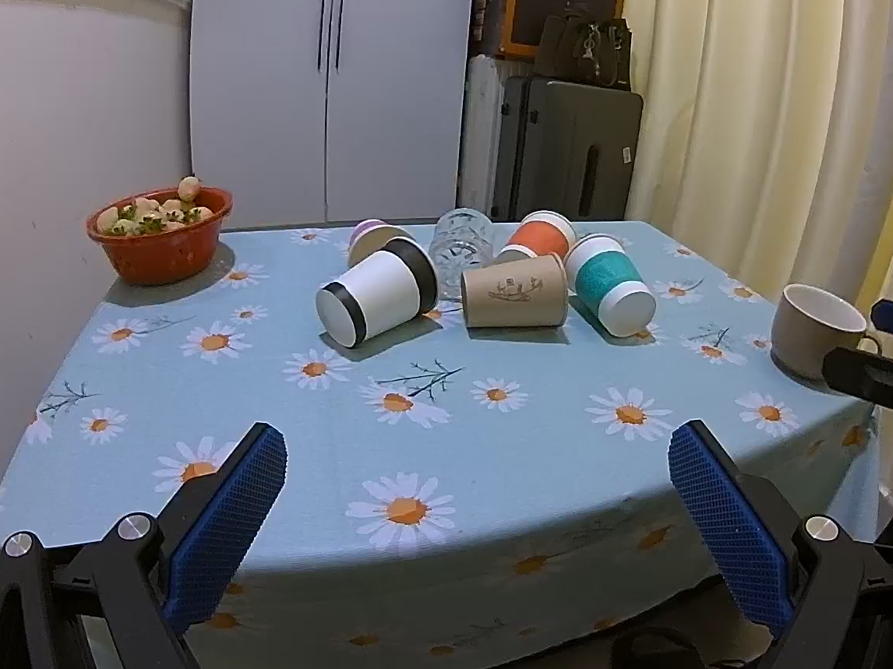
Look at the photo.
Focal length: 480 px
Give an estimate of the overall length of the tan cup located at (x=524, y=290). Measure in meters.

Approximately 0.092 m

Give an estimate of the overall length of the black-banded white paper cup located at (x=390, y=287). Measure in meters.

Approximately 0.107 m

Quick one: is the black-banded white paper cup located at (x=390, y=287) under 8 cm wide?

Yes

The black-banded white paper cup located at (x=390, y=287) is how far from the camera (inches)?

Approximately 15.6 in

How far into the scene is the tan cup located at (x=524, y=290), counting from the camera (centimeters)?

Approximately 41.8 cm

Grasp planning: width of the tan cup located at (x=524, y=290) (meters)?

Approximately 0.060 m

